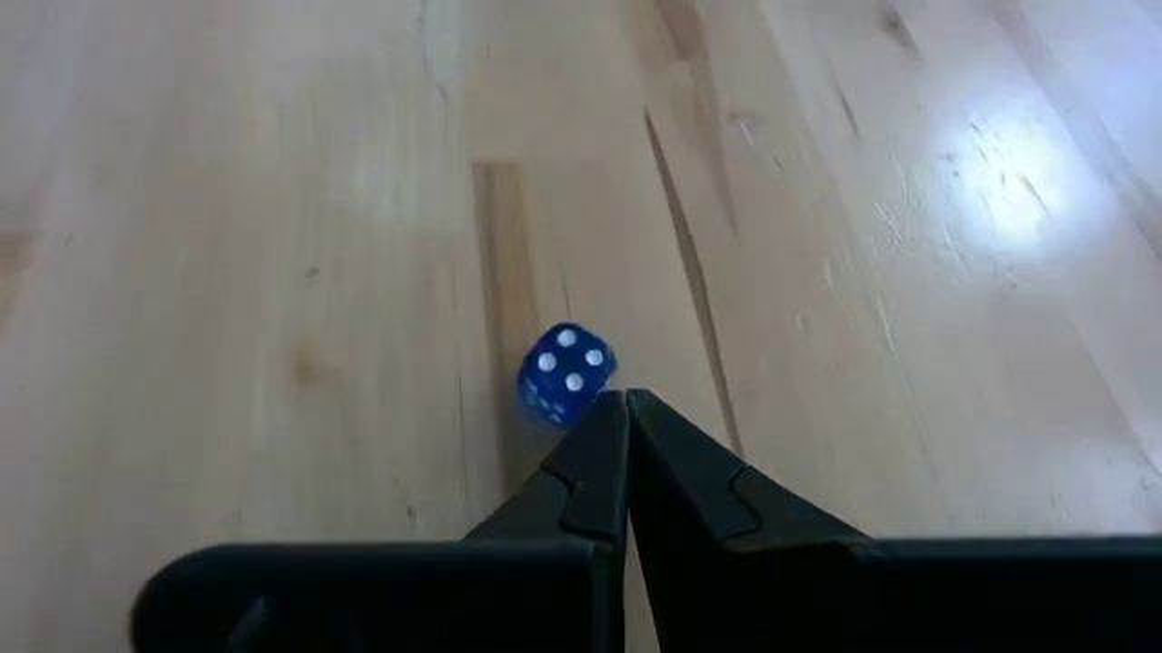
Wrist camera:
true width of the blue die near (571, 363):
1.4 centimeters
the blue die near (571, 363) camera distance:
10.2 centimeters
